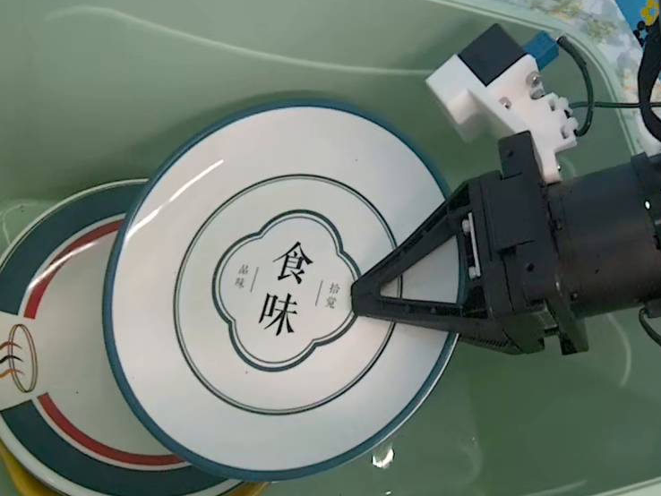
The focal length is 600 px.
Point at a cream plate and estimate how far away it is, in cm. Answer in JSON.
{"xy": [271, 382], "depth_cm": 29.5}
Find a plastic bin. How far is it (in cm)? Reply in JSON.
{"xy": [32, 31], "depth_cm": 26.9}
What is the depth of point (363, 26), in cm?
31.7
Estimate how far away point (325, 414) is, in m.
0.29
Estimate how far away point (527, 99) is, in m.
0.29
